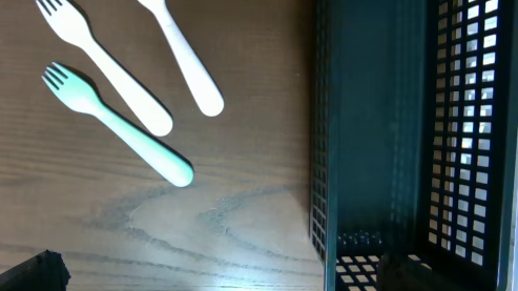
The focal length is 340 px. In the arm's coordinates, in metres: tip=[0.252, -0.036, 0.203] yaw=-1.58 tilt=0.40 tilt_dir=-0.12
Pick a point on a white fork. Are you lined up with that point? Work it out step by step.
White fork: at (64, 18)
Going straight down, the gripper lands at: (205, 173)
Error right in the picture ≈ -0.121 m
Error up in the picture ≈ 0.133 m
Picture right, in the arm's axes = (cos(yaw), sin(yaw)) = (cos(-1.58), sin(-1.58)) = (-0.009, -1.000)
Picture up, in the arm's axes = (-sin(yaw), cos(yaw)) = (1.000, -0.009)
Move = error right * picture right + error up * picture up = -0.121 * (-0.009, -1.000) + 0.133 * (1.000, -0.009) = (0.134, 0.120) m
New position = tip + move = (0.252, -0.036) + (0.134, 0.120) = (0.386, 0.084) m
Length of the move = sqrt(0.134^2 + 0.120^2) = 0.180 m
Lined up (within 0.02 m)? 0.180 >= 0.02, so no
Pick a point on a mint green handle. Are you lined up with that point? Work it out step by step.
Mint green handle: at (174, 169)
Going straight down, the gripper lands at: (205, 173)
Error right in the picture ≈ -0.028 m
Error up in the picture ≈ 0.004 m
Picture right, in the arm's axes = (cos(yaw), sin(yaw)) = (cos(-1.58), sin(-1.58)) = (-0.009, -1.000)
Picture up, in the arm's axes = (-sin(yaw), cos(yaw)) = (1.000, -0.009)
Move = error right * picture right + error up * picture up = -0.028 * (-0.009, -1.000) + 0.004 * (1.000, -0.009) = (0.004, 0.028) m
New position = tip + move = (0.252, -0.036) + (0.004, 0.028) = (0.256, -0.008) m
Length of the move = sqrt(0.004^2 + 0.028^2) = 0.028 m
Lined up (within 0.02 m)? 0.028 >= 0.02, so no
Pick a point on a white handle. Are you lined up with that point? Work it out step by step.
White handle: at (142, 102)
Going straight down, the gripper lands at: (205, 173)
Error right in the picture ≈ -0.057 m
Error up in the picture ≈ 0.062 m
Picture right, in the arm's axes = (cos(yaw), sin(yaw)) = (cos(-1.58), sin(-1.58)) = (-0.009, -1.000)
Picture up, in the arm's axes = (-sin(yaw), cos(yaw)) = (1.000, -0.009)
Move = error right * picture right + error up * picture up = -0.057 * (-0.009, -1.000) + 0.062 * (1.000, -0.009) = (0.063, 0.056) m
New position = tip + move = (0.252, -0.036) + (0.063, 0.056) = (0.315, 0.020) m
Length of the move = sqrt(0.063^2 + 0.056^2) = 0.084 m
Lined up (within 0.02 m)? 0.084 >= 0.02, so no
